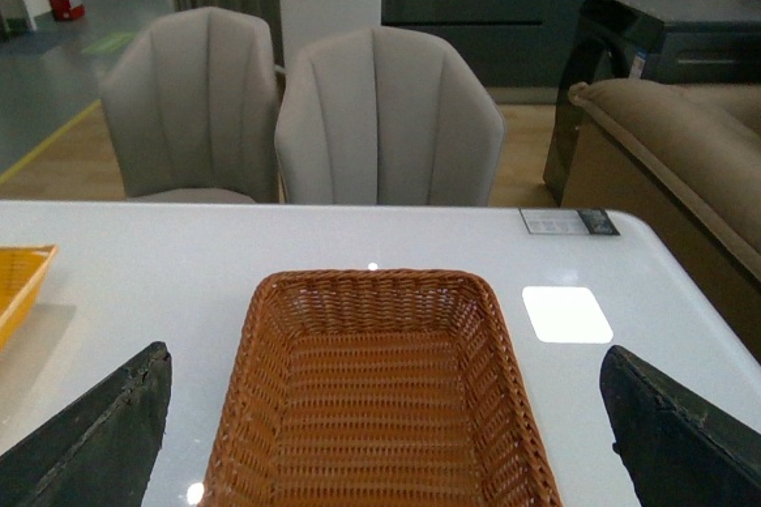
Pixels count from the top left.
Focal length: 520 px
In the wrist camera image, does the gripper need to move up or down to point straight at the basket at pixel column 376, row 429?
a. up b. down
=> b
